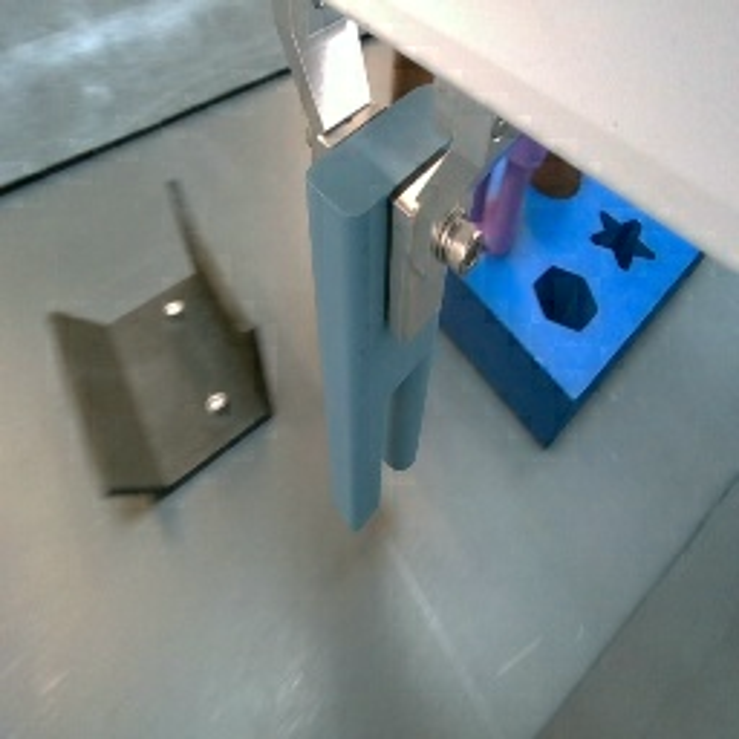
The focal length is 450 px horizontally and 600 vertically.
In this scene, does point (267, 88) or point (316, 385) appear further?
point (267, 88)

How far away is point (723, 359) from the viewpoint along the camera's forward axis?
34.7 centimetres

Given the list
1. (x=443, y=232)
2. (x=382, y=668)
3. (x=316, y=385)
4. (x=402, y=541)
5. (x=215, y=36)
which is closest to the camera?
(x=443, y=232)

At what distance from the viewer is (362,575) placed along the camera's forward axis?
0.893ft

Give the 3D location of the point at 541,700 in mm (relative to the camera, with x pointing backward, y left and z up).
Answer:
(-246, -99, -137)

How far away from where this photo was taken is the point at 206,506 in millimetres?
288

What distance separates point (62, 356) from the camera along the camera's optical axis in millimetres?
289

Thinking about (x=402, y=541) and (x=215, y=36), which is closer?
(x=402, y=541)

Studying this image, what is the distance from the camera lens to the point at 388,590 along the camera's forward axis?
269 mm

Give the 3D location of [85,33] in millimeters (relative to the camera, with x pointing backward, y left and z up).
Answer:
(-417, 258, 236)

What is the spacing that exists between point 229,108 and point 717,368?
47.8cm

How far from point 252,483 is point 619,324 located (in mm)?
253

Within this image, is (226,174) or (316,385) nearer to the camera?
(316,385)

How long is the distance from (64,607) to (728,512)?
0.405 m

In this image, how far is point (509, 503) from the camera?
0.964ft

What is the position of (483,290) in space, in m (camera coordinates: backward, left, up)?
(-0.305, -0.083, 0.040)

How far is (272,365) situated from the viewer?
336mm

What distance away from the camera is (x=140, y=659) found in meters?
0.249

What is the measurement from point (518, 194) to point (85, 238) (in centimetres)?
35.3

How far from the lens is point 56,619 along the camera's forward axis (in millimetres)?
257

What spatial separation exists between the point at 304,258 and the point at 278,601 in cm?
21.0

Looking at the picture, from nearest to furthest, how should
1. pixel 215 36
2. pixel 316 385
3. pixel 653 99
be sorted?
pixel 653 99, pixel 316 385, pixel 215 36

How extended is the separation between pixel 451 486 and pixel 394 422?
110mm
